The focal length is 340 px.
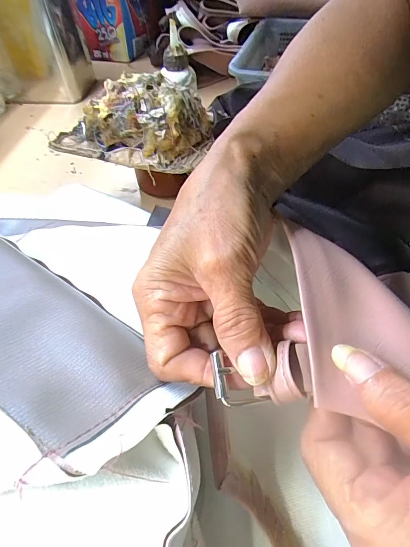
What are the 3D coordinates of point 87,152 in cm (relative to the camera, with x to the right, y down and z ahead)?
(-11.9, -12.3, 34.7)

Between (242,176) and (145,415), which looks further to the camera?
(242,176)

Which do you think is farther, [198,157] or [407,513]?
[198,157]

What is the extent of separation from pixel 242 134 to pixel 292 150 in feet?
0.109

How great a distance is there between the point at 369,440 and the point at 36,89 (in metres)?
0.685

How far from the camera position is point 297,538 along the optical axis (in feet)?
0.548

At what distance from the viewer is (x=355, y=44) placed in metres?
0.194

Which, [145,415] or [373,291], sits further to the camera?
[373,291]

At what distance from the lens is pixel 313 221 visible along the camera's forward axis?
1.105 ft

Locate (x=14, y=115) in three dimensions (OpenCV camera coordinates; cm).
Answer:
(-32.2, -26.6, 57.5)

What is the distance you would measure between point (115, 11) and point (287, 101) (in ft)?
2.102

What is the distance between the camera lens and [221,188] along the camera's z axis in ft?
0.483

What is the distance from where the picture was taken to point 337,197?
0.338m

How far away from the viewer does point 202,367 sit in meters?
0.146

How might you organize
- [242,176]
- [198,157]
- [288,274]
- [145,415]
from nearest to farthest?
[145,415]
[242,176]
[288,274]
[198,157]

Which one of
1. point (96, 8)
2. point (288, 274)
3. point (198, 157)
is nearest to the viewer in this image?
point (288, 274)

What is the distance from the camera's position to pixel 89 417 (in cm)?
12.6

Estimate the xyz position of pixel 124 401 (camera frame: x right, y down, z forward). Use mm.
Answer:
(-32, 51, 136)

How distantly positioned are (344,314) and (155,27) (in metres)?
0.753

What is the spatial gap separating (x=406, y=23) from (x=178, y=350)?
235 millimetres

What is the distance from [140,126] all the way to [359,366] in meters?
0.288

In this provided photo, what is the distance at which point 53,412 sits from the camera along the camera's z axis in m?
0.125

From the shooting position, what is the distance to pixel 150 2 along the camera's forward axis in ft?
2.104
